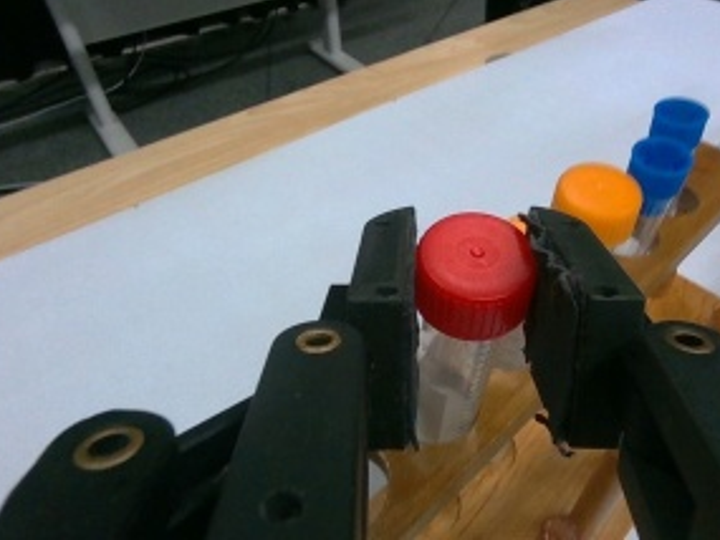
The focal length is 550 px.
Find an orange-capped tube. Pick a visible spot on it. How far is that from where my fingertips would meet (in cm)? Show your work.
Where the fingertips would meet: at (466, 274), depth ~ 11.4 cm
Orange-capped tube: at (594, 193), depth ~ 13.3 cm
Forward = object depth - fingertip depth = 13.3 - 11.4 = 1.9 cm
Right of the fingertips ~ 3.3 cm
Down from the fingertips ~ -1.8 cm
Distance = sqrt(forward**2 + right**2 + down**2) = sqrt(1.9**2 + 3.3**2 + (-1.8)**2) = 4.2 cm
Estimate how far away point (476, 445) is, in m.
0.13
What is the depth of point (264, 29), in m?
2.12
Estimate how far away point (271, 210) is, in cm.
32.8
